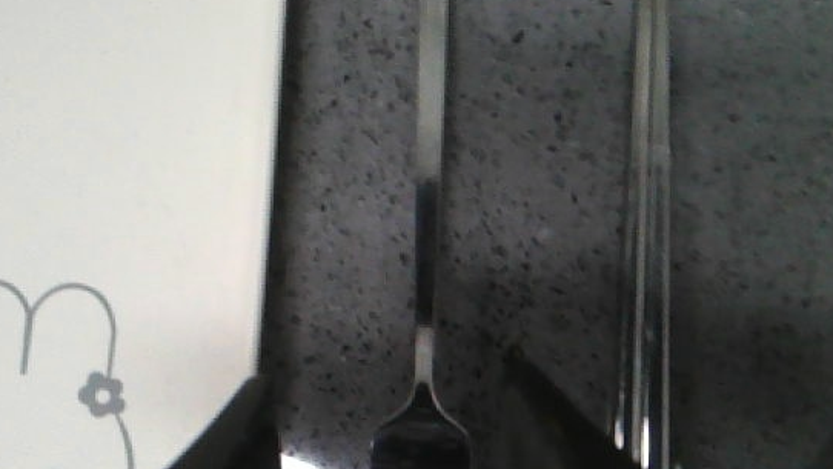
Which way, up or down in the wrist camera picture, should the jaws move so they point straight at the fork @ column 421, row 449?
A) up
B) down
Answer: B
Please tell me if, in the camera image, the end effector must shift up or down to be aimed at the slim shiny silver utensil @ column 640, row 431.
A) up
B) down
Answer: B
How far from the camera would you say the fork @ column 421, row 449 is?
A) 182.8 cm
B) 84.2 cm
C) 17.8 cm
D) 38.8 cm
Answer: C
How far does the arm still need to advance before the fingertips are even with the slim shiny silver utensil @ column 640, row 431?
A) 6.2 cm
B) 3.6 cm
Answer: A
